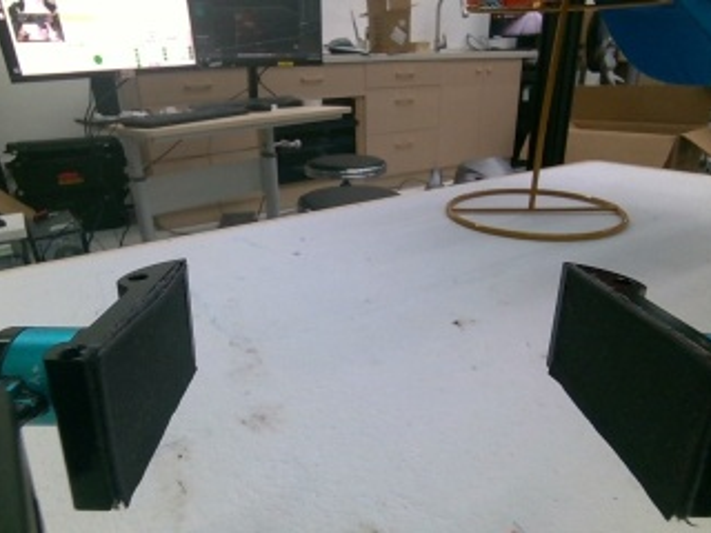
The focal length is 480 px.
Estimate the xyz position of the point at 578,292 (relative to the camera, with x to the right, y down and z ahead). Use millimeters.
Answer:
(44, 5, 97)

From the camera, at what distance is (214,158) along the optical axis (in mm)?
2498

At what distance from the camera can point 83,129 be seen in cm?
263.6

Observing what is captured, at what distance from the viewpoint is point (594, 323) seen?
0.09 m

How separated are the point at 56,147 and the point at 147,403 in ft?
9.04

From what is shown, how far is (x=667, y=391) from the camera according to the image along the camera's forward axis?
73 mm

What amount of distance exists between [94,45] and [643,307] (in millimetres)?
1745

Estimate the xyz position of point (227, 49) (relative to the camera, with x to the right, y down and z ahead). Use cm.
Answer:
(-48.8, -82.3, 179.9)

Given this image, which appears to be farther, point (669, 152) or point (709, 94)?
point (709, 94)

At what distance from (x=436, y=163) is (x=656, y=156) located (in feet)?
6.13

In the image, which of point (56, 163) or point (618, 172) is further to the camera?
point (56, 163)

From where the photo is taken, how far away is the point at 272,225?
45.1 cm

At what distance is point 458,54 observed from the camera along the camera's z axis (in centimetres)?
324.5

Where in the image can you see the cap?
(687,45)

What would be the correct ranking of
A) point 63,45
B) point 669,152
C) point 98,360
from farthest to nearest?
point 669,152
point 63,45
point 98,360

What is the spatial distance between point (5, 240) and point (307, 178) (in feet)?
5.88

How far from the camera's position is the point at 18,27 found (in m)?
1.28

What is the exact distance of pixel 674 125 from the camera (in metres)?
1.88
